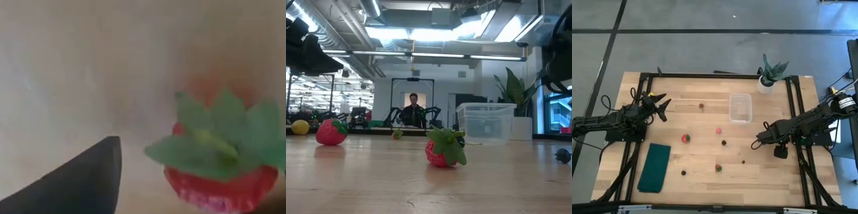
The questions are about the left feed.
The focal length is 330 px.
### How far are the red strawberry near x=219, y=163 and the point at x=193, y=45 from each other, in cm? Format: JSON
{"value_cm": 3.4}

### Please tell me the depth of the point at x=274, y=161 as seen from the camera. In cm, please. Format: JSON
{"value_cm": 9.1}

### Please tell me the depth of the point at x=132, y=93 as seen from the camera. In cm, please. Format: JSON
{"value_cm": 10.2}

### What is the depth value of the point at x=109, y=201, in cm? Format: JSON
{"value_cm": 9.3}

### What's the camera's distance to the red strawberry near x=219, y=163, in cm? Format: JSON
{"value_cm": 9.1}

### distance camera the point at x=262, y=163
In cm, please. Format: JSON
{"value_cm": 9.1}

